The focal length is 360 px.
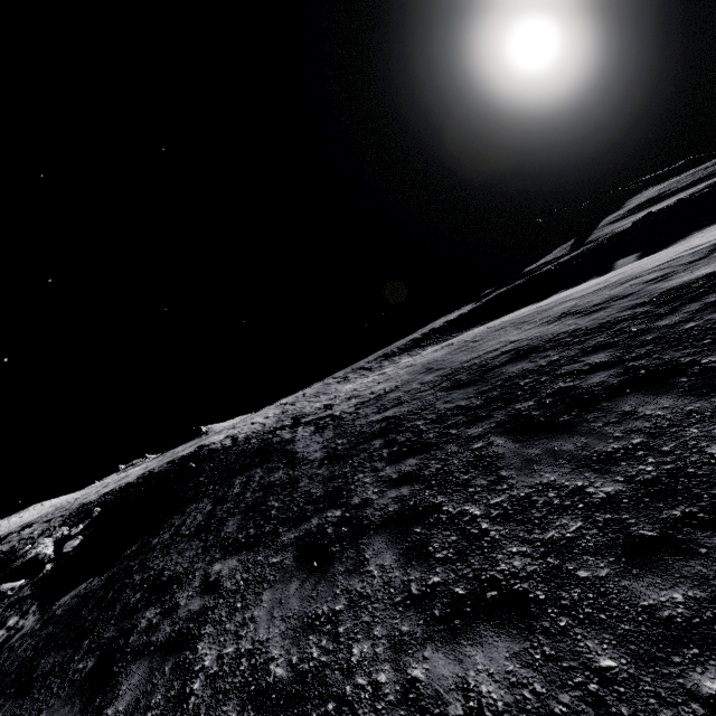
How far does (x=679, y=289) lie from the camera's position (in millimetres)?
7801

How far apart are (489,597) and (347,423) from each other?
9.37 metres

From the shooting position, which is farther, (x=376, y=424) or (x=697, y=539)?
(x=376, y=424)

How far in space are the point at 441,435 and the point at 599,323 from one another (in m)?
4.81

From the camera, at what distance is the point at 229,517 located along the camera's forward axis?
992 cm

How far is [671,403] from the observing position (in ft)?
14.9

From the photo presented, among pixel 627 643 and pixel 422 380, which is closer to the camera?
pixel 627 643

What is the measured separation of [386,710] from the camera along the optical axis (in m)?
2.98

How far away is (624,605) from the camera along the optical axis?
274 cm

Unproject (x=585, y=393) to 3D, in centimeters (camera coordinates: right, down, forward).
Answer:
(374, 58, 588)

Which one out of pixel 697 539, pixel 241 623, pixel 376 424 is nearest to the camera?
pixel 697 539

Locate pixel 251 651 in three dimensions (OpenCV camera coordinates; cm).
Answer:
(-135, 372, 454)

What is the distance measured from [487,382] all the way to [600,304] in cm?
435

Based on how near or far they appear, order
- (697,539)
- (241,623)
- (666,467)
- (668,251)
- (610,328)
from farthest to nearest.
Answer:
1. (668,251)
2. (610,328)
3. (241,623)
4. (666,467)
5. (697,539)

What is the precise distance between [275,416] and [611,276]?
1910cm

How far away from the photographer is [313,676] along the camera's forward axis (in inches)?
145

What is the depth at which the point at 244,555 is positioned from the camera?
23.7ft

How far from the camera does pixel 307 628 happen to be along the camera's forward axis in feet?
14.4

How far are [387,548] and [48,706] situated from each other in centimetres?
632

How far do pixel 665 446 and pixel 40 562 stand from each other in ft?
76.6

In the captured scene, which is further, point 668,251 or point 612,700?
point 668,251

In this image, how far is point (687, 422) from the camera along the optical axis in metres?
4.10

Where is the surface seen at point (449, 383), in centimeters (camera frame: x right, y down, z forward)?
(273, 75, 1073)
